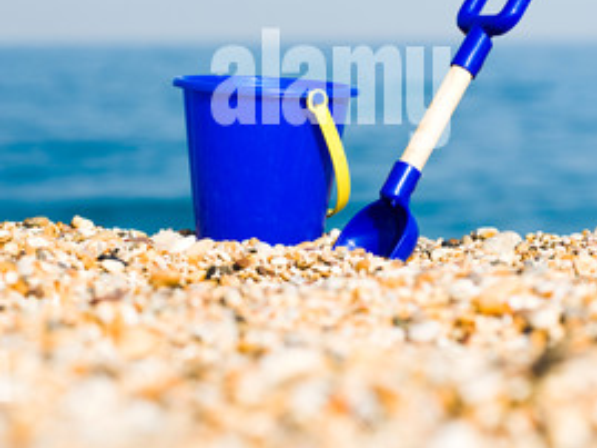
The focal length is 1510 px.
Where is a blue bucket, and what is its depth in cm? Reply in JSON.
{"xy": [260, 156], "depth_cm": 145.0}
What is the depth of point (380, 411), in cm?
87.1
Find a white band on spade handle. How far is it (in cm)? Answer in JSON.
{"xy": [438, 116], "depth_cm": 143.0}
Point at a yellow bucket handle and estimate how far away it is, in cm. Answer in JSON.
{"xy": [331, 145], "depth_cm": 143.3}
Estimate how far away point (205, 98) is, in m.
1.449
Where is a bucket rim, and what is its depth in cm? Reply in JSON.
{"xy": [265, 85], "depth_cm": 154.4}
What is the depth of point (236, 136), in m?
1.448
